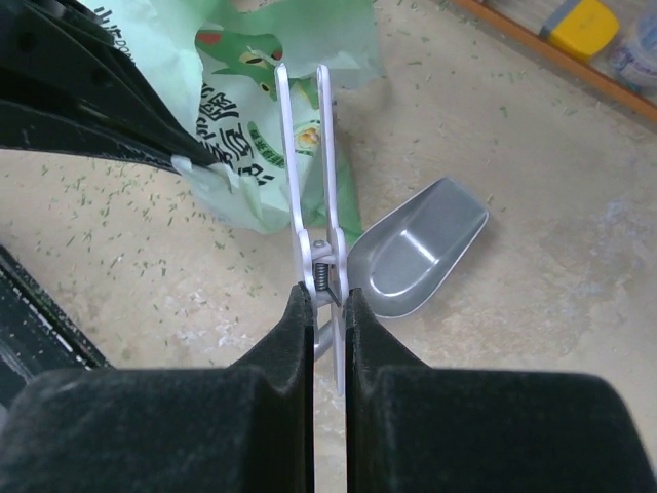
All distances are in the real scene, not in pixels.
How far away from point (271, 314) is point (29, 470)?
393 millimetres

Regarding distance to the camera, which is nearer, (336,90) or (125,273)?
(336,90)

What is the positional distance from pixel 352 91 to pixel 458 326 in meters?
0.257

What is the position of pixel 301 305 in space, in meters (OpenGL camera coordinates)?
(-0.010, -0.016, -0.122)

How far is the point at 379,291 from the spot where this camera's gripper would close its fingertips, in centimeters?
24.3

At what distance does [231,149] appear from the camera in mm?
266

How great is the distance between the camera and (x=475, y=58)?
390 millimetres

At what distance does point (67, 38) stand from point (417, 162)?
0.306 m

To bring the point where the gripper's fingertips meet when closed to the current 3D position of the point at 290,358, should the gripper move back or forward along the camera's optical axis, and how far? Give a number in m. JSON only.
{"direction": "back", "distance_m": 0.067}

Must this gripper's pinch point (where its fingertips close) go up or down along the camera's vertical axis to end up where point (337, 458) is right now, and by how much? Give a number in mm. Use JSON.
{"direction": "down", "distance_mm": 186}

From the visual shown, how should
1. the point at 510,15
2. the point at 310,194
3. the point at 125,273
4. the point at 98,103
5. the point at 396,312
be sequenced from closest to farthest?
the point at 98,103 < the point at 310,194 < the point at 396,312 < the point at 510,15 < the point at 125,273

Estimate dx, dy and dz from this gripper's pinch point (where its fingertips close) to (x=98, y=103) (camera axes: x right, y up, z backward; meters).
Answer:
(-0.102, 0.080, -0.024)

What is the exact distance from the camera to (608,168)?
14.01 inches

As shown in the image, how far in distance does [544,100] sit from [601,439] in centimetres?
41.4

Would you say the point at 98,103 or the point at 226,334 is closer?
the point at 98,103

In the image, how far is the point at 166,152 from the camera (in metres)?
0.212

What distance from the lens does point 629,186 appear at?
35.1 centimetres

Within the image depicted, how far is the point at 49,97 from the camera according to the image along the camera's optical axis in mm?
160

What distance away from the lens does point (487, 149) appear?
1.251 feet

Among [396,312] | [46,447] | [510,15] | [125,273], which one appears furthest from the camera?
[125,273]

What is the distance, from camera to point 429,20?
15.88 inches

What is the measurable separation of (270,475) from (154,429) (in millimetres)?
19

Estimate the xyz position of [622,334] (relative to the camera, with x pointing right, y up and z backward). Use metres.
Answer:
(0.248, -0.071, -0.344)

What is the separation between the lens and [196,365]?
1.420 feet

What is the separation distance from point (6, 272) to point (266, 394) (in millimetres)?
615

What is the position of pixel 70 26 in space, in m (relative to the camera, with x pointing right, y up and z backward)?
(-0.112, 0.095, -0.168)
